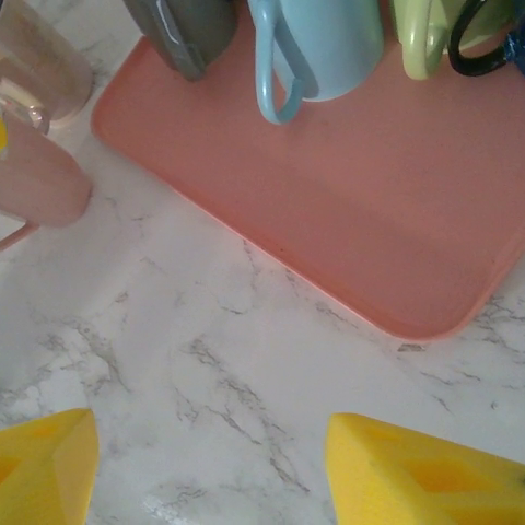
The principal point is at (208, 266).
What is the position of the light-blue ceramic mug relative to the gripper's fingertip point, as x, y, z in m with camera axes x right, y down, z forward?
(0.074, -0.180, 0.186)

